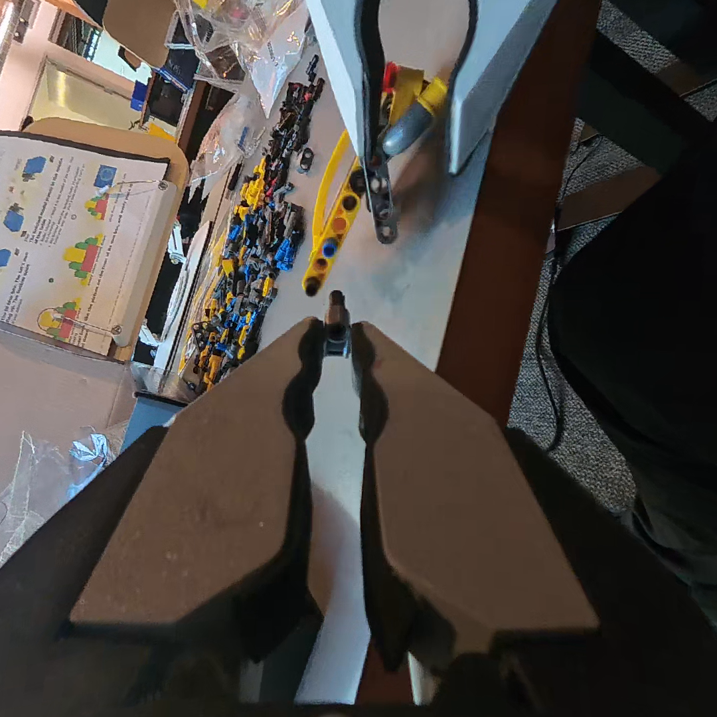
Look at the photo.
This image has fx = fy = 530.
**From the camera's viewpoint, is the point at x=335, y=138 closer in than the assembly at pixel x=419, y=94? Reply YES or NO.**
NO

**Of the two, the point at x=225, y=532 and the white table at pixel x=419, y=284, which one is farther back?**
I think the white table at pixel x=419, y=284.

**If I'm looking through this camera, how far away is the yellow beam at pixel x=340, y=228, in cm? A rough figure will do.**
It's roughly 19 cm from the lens.

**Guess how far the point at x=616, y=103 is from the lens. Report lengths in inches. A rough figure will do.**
Around 29 in.

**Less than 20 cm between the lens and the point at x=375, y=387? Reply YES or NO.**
YES

